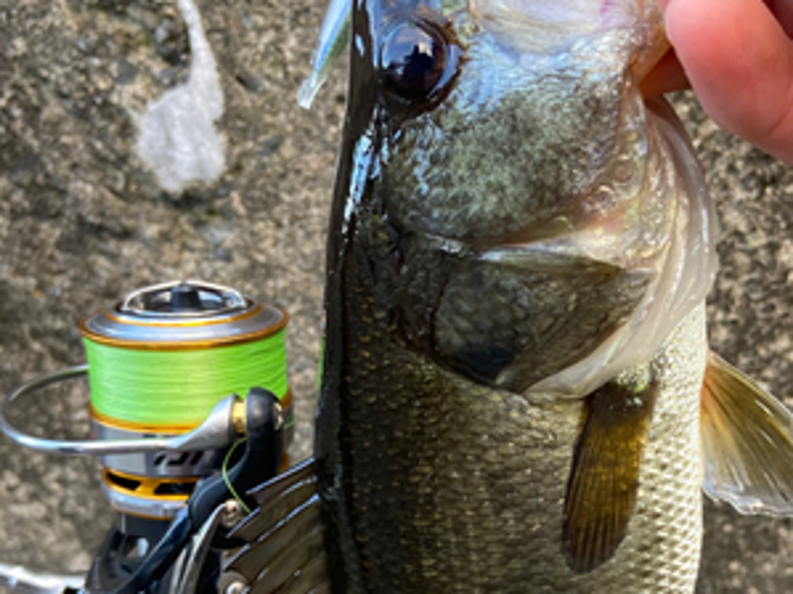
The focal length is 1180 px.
Question: What's the camera depth reading for the reel spool seen at (x=168, y=393)? I need it in cm. A rough figure will do.
Answer: The distance from the camera to the reel spool seen at (x=168, y=393) is 25 cm.

Question: Q: distance between the surface at (x=274, y=171) and the reel spool seen at (x=168, y=393)? I need it in cm. A rough figure will do.
Answer: The distance of the surface at (x=274, y=171) from the reel spool seen at (x=168, y=393) is about 10 cm.

Question: Taking 80 cm as the threshold, is the surface at (x=274, y=171) beyond it from the camera?
Answer: No

Question: What's the camera depth reading for the surface at (x=255, y=3)? I need it in cm. A rough figure will do.
Answer: The distance between the lens and the surface at (x=255, y=3) is 31 cm.

Question: How far into the scene is the surface at (x=637, y=552), counting from the camera? I need it in cm. A rough figure will do.
Answer: The estimated depth of the surface at (x=637, y=552) from the camera is 19 cm.

Question: Give me the range from the camera to the surface at (x=648, y=277). I need it in cm. A rough figure will do.
Answer: The camera is separated from the surface at (x=648, y=277) by 17 cm.

